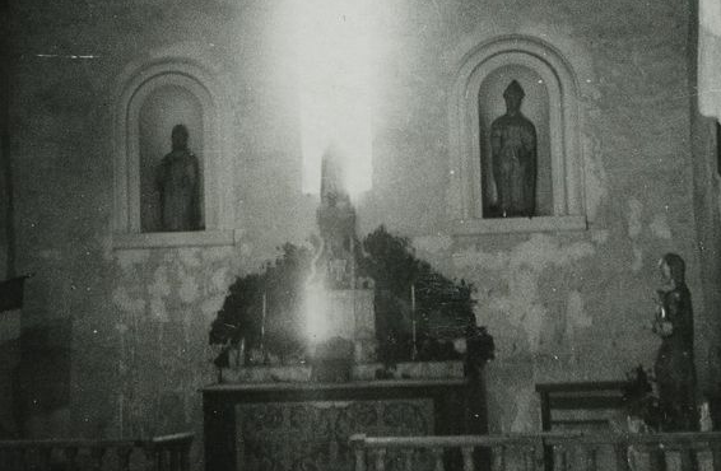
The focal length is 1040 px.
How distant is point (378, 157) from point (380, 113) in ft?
1.32

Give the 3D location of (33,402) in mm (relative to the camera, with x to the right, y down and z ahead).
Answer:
(-3006, 1531, 9768)

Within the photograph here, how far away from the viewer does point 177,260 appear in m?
9.69

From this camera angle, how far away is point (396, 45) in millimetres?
9520

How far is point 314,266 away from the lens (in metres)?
9.11

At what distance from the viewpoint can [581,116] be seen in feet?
30.3

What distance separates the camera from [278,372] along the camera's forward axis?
8562mm

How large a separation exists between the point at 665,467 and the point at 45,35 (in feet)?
23.8

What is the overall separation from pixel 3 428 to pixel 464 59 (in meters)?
5.30

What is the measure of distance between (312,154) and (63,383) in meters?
3.13

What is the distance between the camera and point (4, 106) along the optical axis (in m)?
9.92

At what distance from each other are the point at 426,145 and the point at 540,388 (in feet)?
7.78

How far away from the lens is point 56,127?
391 inches

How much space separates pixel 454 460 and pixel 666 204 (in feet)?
9.77

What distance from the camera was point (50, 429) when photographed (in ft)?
32.0

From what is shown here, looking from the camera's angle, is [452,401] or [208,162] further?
[208,162]

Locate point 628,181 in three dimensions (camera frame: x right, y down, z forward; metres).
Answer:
(2.37, -0.48, 9.13)

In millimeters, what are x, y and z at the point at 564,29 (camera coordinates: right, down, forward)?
(1852, -1861, 9269)

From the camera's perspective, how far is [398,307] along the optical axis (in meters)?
9.25
